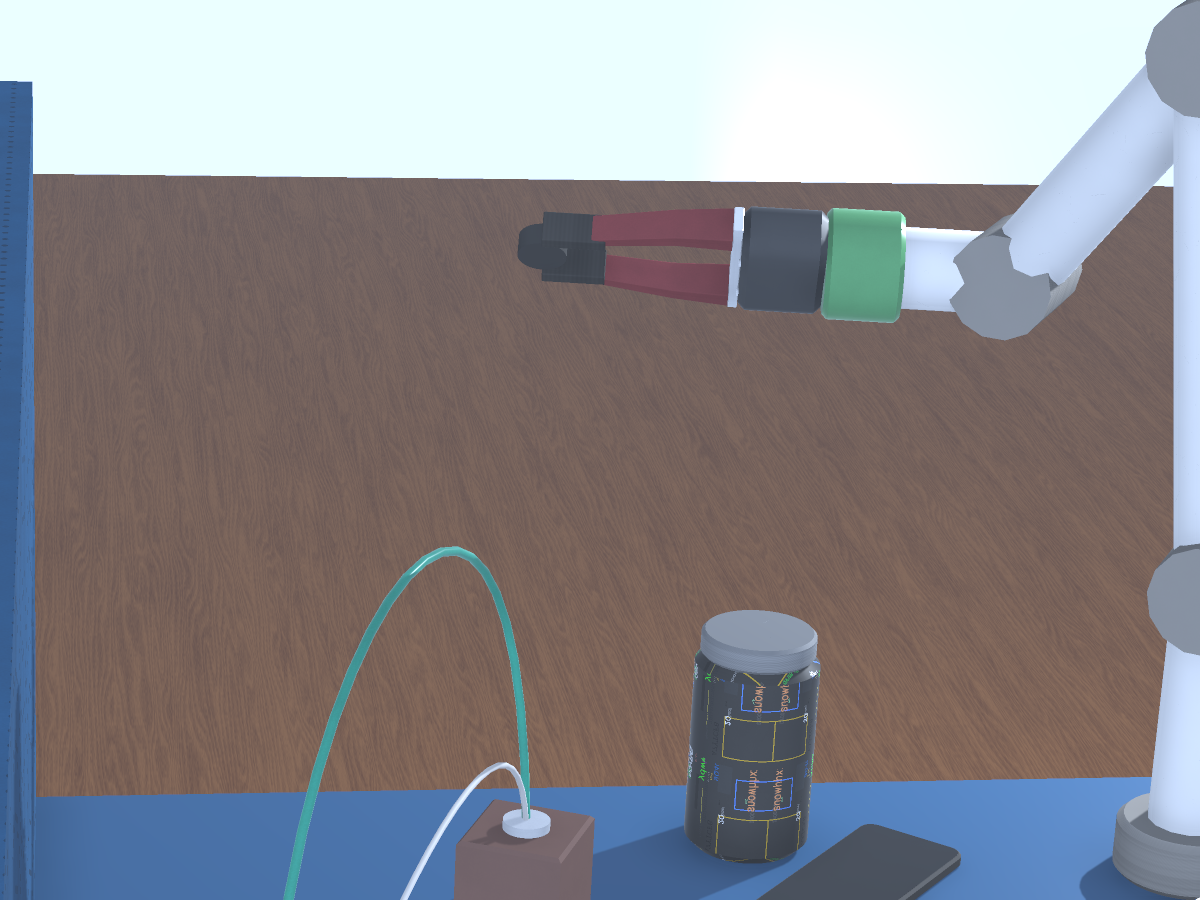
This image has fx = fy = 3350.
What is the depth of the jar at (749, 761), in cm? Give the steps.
Physical size ≈ 14.9 cm
Edges: (742, 862), (761, 610)
Size in the image = √((761 - 742)² + (862 - 610)²) = 253 px
Depth = focal length × physical size / size in the image = 3350 × 14.9 / 253 = 197.3 cm
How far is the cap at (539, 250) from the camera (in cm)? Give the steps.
Physical size ≈ 3.2 cm
Edges: (520, 231), (555, 267)
Size in the image = √((555 - 520)² + (267 - 231)²) = 50 px
Depth = focal length × physical size / size in the image = 3350 × 3.2 / 50 = 214.4 cm
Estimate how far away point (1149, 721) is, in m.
4.073
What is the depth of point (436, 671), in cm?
411.0
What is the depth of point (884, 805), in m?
2.081
